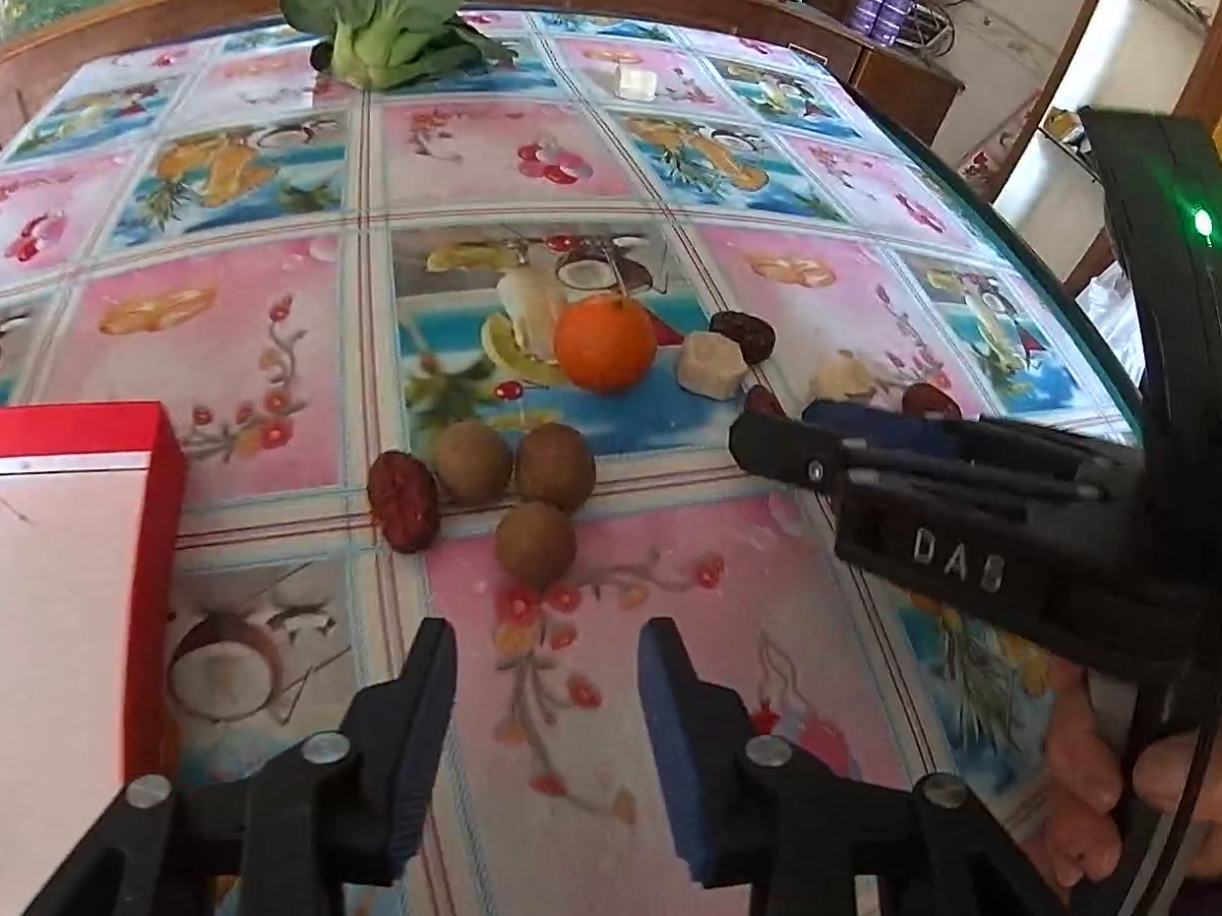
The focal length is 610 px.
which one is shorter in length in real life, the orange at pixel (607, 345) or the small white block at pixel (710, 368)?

the small white block

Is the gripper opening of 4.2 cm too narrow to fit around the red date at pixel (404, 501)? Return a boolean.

false

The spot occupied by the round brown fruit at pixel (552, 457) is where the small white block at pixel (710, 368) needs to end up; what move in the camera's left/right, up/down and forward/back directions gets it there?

left by 5.5 cm, down by 3.3 cm and back by 4.0 cm

